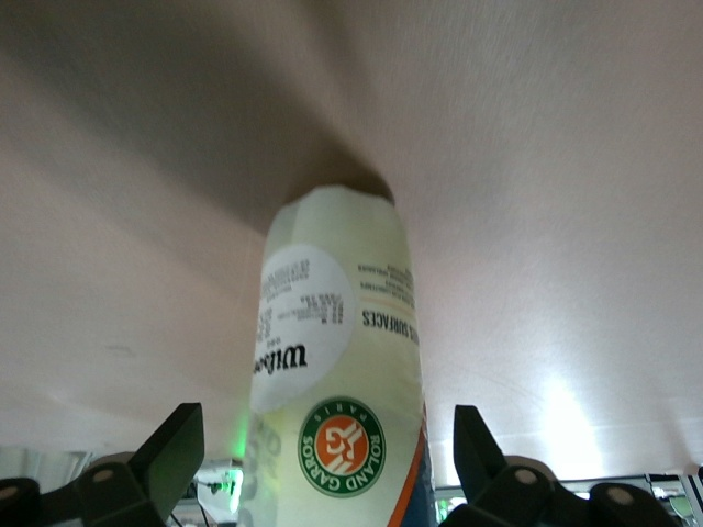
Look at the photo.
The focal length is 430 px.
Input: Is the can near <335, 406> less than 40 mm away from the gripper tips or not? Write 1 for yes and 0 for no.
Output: 1
